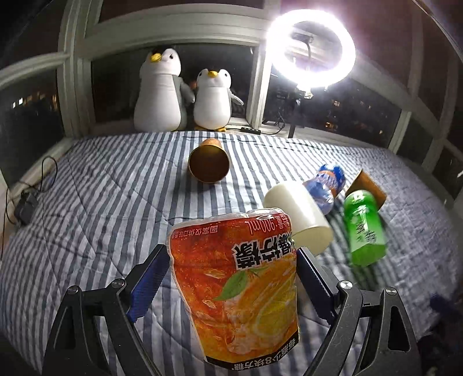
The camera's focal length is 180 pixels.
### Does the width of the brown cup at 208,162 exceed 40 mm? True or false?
True

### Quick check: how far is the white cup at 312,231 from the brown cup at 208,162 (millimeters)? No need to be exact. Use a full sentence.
Between the white cup at 312,231 and the brown cup at 208,162, the distance is 215 mm.

